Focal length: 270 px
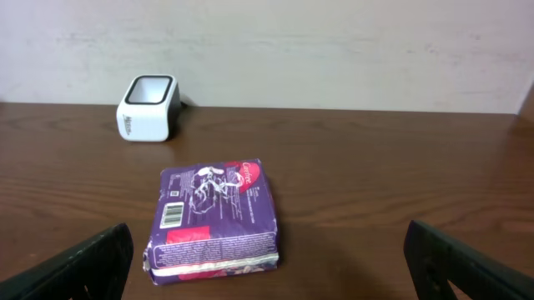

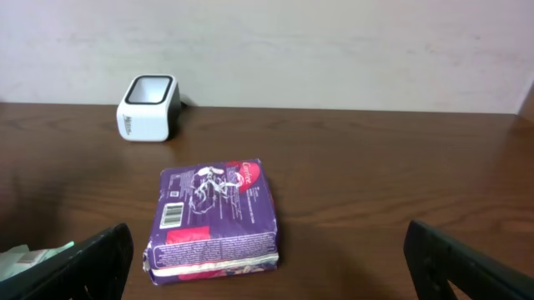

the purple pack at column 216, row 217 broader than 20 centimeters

no

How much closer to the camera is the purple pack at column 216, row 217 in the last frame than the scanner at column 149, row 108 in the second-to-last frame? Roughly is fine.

21 centimeters

